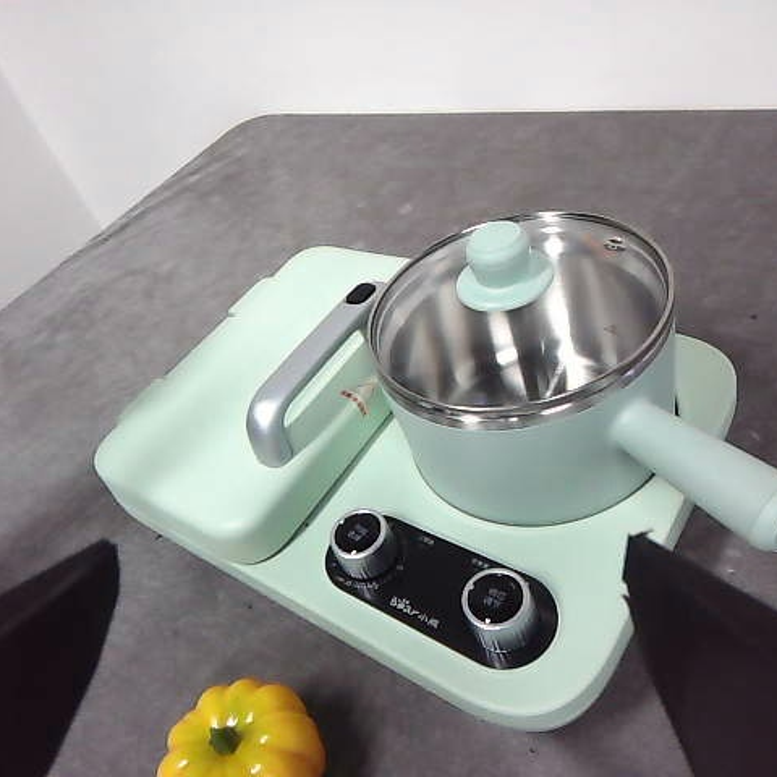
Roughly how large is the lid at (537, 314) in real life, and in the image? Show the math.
Real span: about 15.2 cm
Edges: (379, 362), (670, 274)
Span in the image = sqrt((670 - 379)^2 + (362 - 274)^2) = 304 px
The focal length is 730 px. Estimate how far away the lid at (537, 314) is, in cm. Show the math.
Distance = focal length * real span / span in the image = 730 * 15.2 / 304 = 36.5 cm
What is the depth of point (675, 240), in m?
0.60
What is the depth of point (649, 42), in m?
0.71
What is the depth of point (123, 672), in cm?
46.8
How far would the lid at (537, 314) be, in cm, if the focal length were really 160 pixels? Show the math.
Distance = focal length * real span / span in the image = 160 * 15.2 / 304 = 8.0 cm
